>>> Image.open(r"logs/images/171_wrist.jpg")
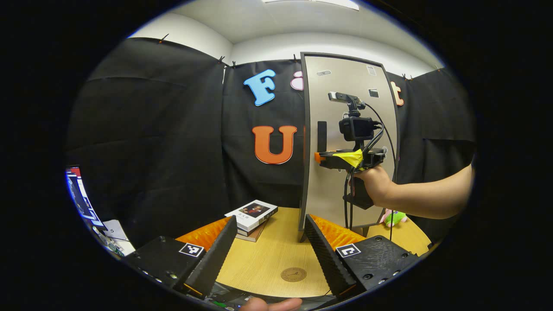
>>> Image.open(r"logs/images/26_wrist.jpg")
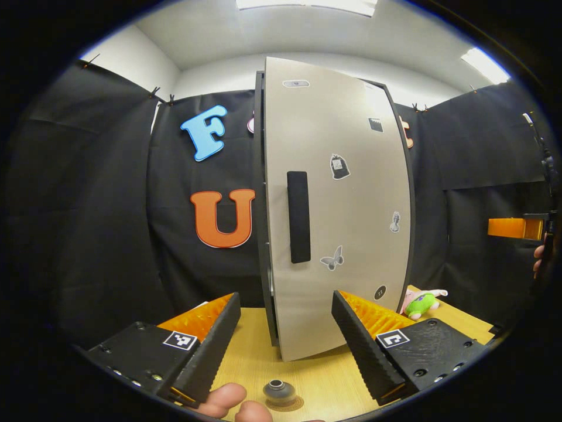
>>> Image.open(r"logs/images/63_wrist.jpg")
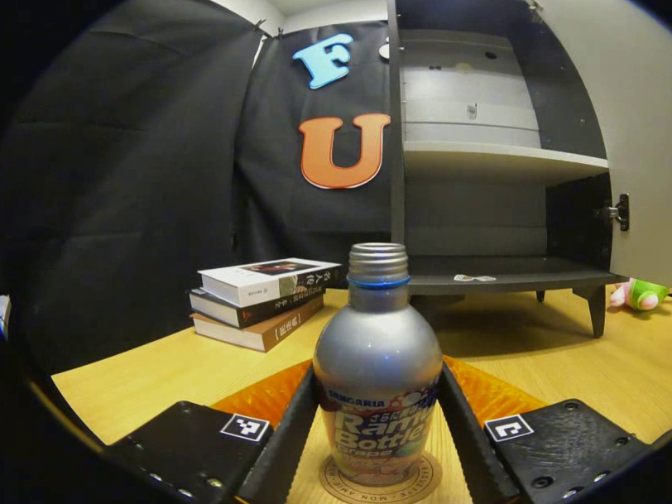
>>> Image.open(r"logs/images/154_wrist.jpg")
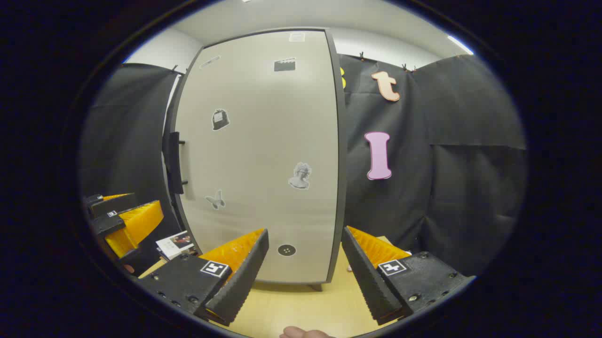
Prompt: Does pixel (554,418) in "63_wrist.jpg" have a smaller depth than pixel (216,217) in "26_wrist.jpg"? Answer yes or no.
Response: Yes

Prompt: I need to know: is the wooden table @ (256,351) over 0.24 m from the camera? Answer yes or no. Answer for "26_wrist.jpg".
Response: Yes

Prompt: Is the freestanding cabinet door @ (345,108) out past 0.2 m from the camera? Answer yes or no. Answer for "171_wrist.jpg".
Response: Yes

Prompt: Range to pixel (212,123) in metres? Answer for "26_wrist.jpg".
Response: 0.78 m

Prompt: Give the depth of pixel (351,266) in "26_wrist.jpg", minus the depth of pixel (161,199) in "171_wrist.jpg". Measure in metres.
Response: -0.20 m

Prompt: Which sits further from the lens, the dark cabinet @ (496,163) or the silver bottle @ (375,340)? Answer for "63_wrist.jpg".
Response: The dark cabinet

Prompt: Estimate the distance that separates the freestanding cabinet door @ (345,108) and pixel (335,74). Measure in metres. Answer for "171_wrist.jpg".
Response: 0.16 m

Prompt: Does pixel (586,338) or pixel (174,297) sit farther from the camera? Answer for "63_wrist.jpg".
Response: Pixel (174,297)

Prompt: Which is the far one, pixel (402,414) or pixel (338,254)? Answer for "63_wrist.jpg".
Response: Pixel (338,254)

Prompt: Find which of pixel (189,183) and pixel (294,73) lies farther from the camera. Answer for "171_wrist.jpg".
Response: Pixel (294,73)

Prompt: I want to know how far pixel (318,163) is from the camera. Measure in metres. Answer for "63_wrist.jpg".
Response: 0.77 m

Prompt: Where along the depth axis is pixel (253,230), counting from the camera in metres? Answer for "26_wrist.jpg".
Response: 0.77 m

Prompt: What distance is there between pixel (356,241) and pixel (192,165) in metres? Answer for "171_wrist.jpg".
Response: 0.82 m

